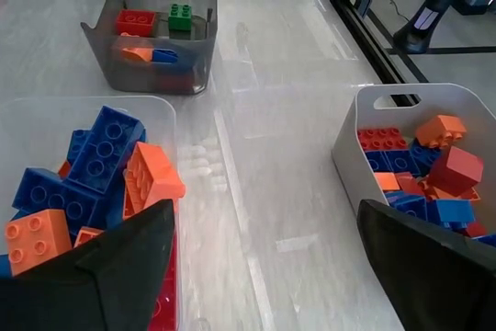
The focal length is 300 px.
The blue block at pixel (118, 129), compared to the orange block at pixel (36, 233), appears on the right side in the image.
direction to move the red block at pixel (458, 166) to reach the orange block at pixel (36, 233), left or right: left
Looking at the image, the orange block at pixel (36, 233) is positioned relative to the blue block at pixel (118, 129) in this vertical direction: down.
